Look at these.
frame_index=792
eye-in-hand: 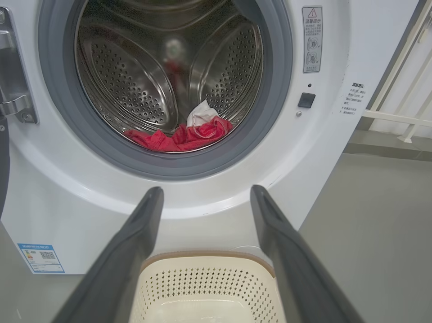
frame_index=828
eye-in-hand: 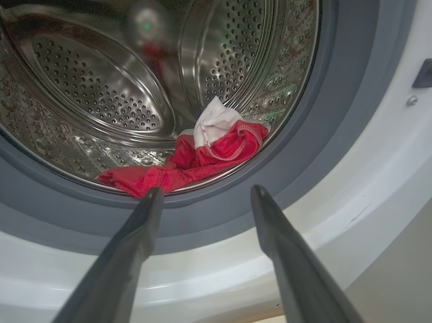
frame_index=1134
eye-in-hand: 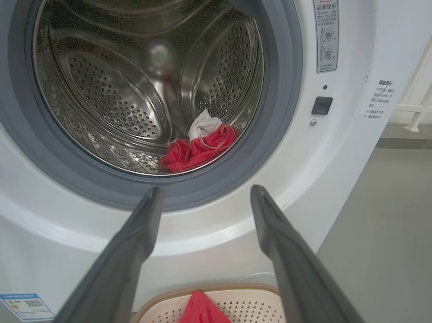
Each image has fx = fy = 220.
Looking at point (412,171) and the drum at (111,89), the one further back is point (412,171).
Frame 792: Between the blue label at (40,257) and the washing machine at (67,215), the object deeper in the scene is the blue label.
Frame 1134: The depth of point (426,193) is 0.980 m.
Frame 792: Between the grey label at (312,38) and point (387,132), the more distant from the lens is point (387,132).
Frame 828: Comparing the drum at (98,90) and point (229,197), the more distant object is the drum at (98,90).
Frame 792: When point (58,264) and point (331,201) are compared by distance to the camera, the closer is point (58,264).
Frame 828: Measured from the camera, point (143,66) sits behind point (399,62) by 0.297 m.
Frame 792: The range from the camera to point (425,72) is 1.259 m.
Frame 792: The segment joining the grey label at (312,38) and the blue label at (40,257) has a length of 0.643 m.
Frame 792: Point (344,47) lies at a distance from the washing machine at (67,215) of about 0.513 m.
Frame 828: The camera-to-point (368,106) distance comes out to 0.166 m.
